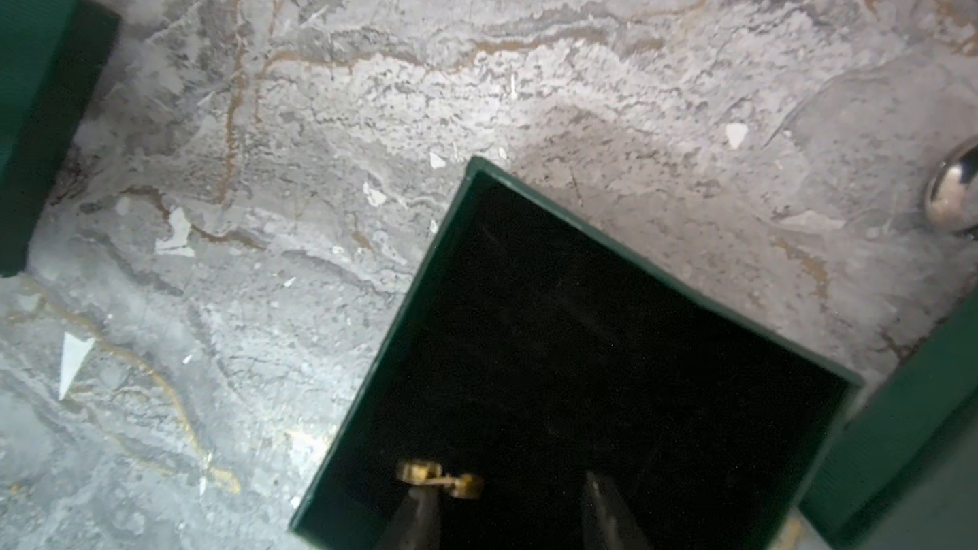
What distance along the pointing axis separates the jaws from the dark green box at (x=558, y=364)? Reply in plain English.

Measured along the approach axis, the fingertips are short of the dark green box at (x=558, y=364) by 1.2in.

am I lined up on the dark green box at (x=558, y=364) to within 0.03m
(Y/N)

Y

